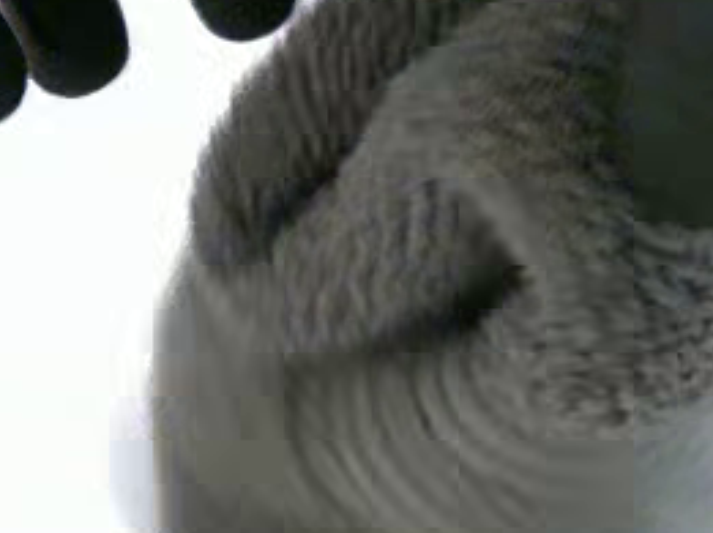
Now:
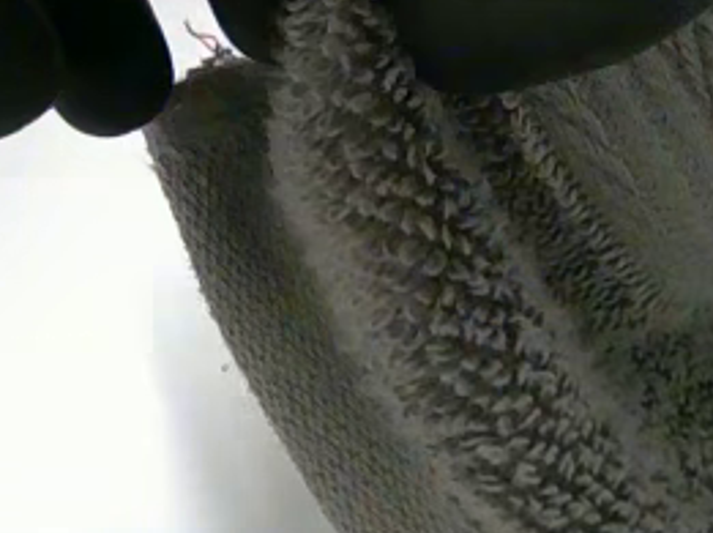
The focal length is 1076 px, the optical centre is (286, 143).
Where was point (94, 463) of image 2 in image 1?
out of view
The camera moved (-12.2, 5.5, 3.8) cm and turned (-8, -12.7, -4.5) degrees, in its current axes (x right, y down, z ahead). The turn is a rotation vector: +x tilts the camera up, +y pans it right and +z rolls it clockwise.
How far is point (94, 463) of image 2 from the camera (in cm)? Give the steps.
Match in image 1: out of view, so can't triangulate
Depth by eye ≈ 32.6 cm
